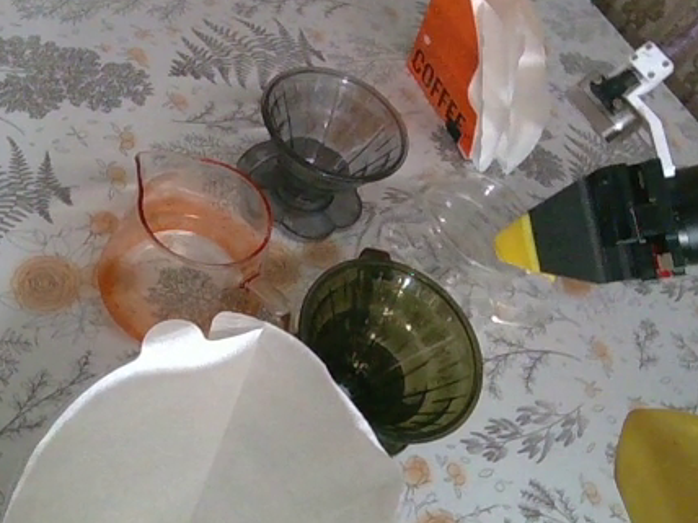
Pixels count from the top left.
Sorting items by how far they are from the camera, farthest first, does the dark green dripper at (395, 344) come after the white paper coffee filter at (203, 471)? No.
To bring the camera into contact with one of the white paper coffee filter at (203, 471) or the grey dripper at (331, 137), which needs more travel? The grey dripper.
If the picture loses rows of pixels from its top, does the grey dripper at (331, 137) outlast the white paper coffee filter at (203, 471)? No.
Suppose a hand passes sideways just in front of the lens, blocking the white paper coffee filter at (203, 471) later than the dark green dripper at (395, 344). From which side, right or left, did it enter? Right.
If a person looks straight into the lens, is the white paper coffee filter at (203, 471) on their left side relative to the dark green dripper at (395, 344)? No.
